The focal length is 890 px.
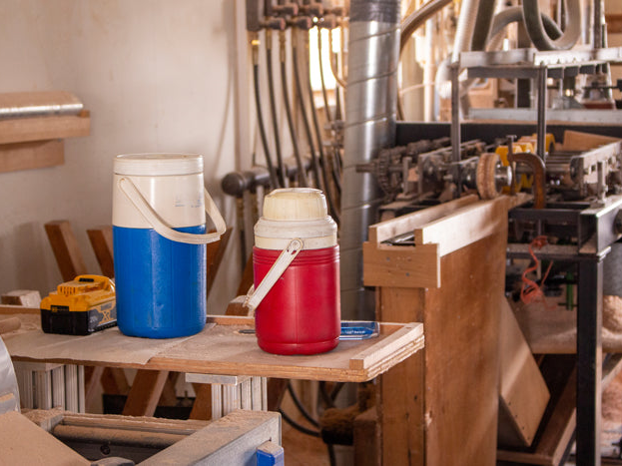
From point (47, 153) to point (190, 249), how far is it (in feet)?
4.63

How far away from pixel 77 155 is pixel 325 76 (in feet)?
7.23

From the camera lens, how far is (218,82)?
3.66 m

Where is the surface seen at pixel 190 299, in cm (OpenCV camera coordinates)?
(-17, 10, 128)

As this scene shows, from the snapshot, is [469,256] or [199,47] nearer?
[469,256]

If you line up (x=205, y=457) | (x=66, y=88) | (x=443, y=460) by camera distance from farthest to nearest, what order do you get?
1. (x=66, y=88)
2. (x=443, y=460)
3. (x=205, y=457)

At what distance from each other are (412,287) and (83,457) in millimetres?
1101

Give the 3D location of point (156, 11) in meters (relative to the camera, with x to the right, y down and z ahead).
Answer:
(-0.55, -0.79, 3.19)

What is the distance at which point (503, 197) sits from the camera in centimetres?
256

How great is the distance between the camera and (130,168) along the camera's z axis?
1.24 metres

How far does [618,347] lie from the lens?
8.94 feet

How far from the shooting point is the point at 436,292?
6.78 ft

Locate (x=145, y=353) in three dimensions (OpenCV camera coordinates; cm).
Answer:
(-22, 16, 120)

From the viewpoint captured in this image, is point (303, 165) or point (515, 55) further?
point (303, 165)

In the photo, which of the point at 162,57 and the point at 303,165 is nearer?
the point at 162,57

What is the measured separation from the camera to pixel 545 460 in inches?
104

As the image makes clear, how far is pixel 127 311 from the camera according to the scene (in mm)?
1281

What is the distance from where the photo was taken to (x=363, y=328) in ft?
4.18

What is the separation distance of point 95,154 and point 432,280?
1.31 meters

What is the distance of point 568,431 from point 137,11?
1.99m

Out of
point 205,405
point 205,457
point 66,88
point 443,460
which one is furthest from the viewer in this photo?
point 66,88

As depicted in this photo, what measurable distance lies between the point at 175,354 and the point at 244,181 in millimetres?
2477

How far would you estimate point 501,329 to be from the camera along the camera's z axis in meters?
2.60
